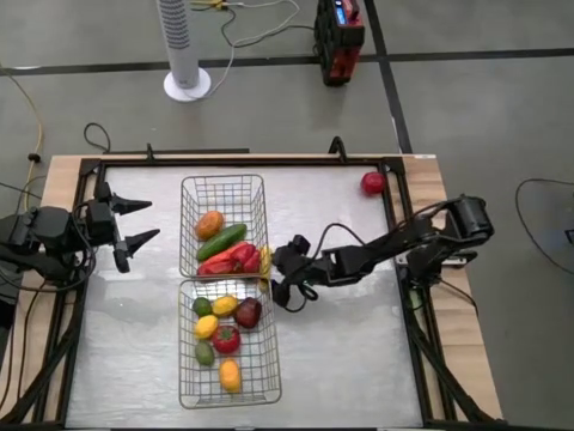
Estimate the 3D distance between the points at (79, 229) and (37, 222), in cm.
8.9
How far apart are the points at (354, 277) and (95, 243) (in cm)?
53.6
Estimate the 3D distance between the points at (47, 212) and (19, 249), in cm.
11.2
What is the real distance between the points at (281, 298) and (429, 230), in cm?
36.9
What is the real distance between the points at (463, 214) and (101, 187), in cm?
68.6
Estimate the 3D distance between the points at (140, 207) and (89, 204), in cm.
12.0
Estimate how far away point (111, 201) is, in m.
0.779
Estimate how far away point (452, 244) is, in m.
0.686
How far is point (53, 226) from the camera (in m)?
0.645
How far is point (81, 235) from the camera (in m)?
0.721
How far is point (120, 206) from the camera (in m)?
0.774
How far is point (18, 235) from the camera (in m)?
0.704
